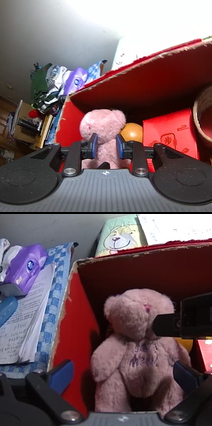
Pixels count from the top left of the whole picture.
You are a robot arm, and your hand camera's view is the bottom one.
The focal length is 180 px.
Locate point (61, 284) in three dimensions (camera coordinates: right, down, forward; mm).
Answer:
(-108, -85, 423)

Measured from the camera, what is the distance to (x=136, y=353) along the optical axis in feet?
0.518

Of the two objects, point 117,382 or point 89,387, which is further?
point 89,387

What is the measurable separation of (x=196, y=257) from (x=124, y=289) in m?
0.091

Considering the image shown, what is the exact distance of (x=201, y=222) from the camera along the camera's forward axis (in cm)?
35.1

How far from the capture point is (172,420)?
56 millimetres

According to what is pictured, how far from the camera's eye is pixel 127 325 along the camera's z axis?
0.516ft

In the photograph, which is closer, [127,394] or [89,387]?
[127,394]

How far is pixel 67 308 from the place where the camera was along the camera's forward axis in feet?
0.549

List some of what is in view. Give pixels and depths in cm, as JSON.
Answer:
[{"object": "purple tissue pack", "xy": [25, 270], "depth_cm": 42.9}, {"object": "pink bear", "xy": [138, 349], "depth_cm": 15.9}, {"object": "bear-print cushion", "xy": [118, 236], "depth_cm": 43.4}, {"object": "red cardboard box", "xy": [68, 327], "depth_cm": 16.4}]

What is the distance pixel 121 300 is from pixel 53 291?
0.283 meters

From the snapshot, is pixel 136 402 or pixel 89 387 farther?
pixel 89 387

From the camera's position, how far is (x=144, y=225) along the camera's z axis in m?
0.403

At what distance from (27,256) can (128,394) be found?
437mm

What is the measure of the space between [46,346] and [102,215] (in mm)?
432

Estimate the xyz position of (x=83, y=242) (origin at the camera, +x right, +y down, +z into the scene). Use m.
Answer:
(-0.086, -0.275, 0.604)

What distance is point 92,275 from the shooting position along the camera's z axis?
0.201m

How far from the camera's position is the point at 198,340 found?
185 mm
